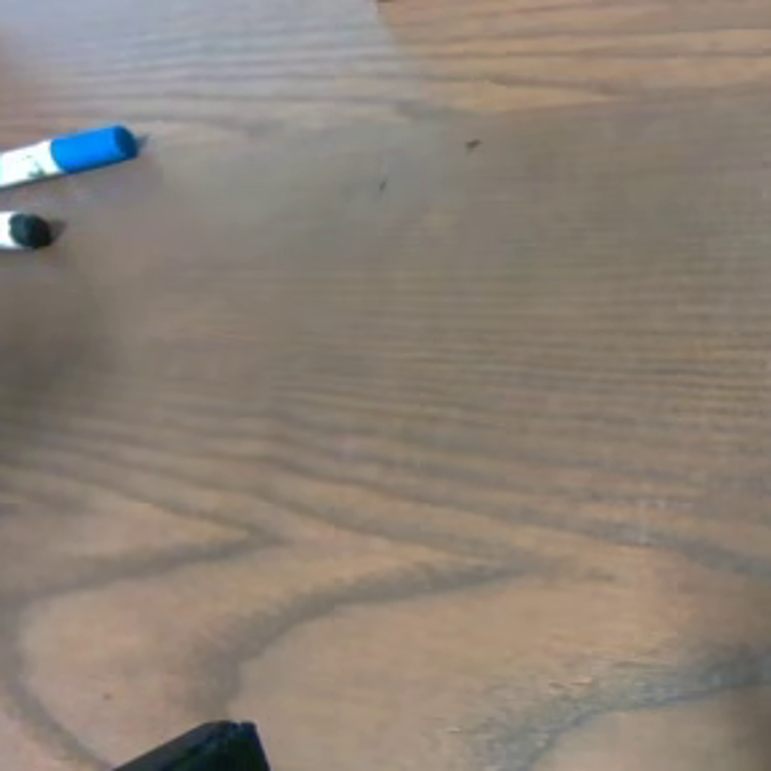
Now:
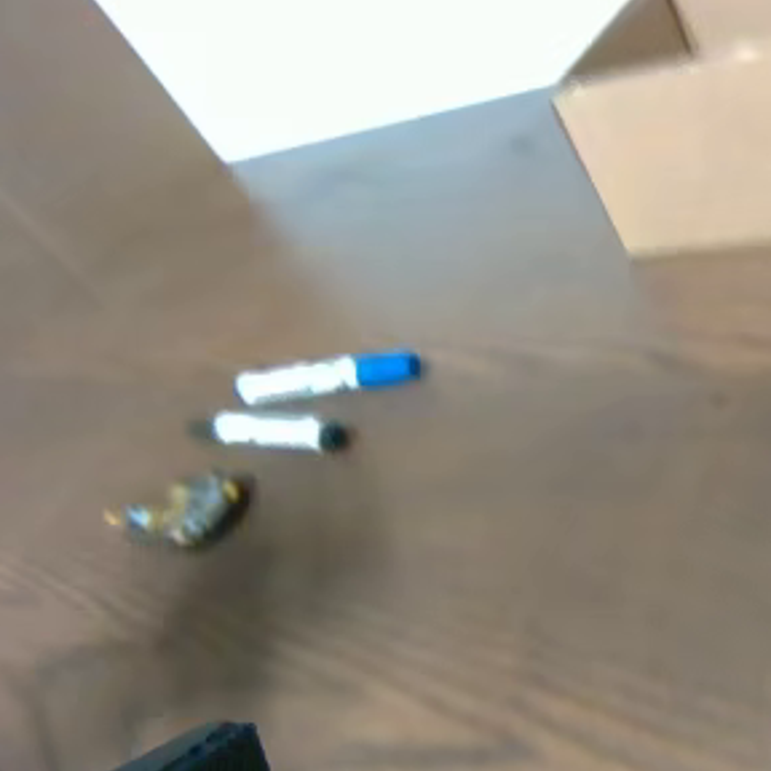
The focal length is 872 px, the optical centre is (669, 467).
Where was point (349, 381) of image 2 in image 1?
[46, 166]
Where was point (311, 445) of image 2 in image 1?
[6, 243]
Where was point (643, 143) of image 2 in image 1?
out of view
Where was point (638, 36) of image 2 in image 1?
out of view
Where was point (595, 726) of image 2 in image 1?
[348, 503]
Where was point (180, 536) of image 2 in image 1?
out of view
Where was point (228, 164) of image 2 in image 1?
out of view
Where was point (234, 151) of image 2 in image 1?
out of view
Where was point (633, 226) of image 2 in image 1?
out of view
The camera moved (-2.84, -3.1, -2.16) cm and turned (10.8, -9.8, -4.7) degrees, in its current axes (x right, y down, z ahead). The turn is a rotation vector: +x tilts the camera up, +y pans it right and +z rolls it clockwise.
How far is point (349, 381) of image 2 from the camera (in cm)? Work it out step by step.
Same point in image 1: (46, 166)
Lens distortion: too large to triangulate
Depth by eye ≈ 48.7 cm
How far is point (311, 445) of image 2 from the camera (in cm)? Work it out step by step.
Same point in image 1: (6, 243)
Lens distortion: too large to triangulate
Depth by eye ≈ 45.5 cm
